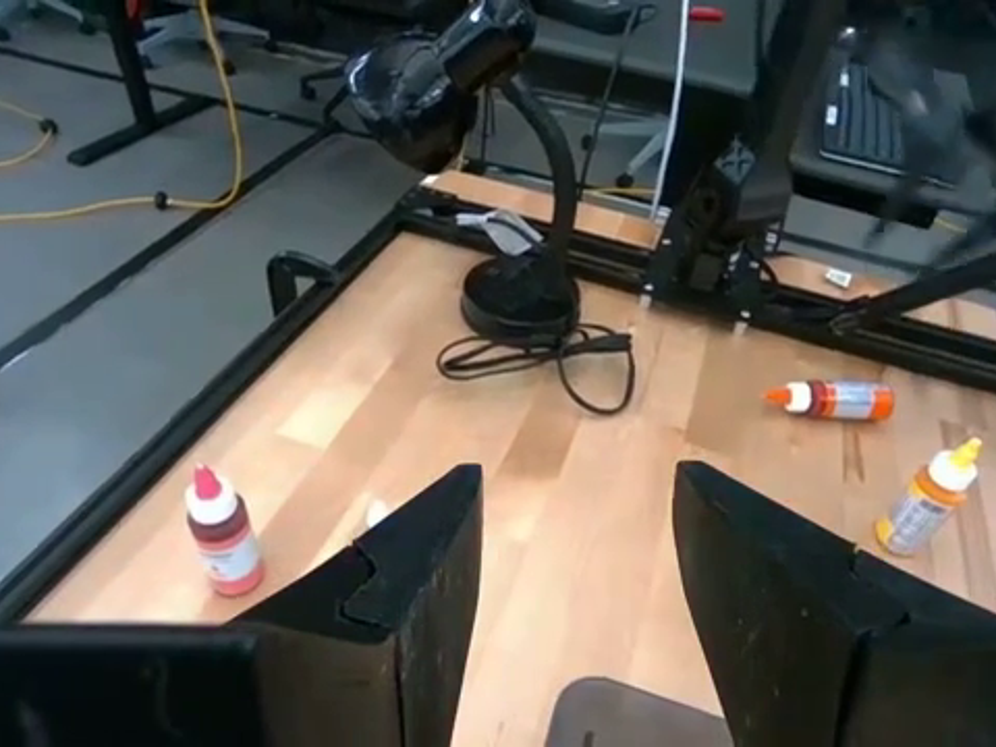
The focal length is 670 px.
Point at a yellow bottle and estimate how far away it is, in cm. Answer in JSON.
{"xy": [943, 480], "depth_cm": 48.6}
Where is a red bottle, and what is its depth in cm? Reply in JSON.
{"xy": [218, 515], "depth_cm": 40.9}
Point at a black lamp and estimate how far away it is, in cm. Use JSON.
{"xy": [416, 79], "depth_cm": 57.2}
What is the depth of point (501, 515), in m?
0.53
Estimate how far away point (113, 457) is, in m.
1.55
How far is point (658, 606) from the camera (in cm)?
48.7
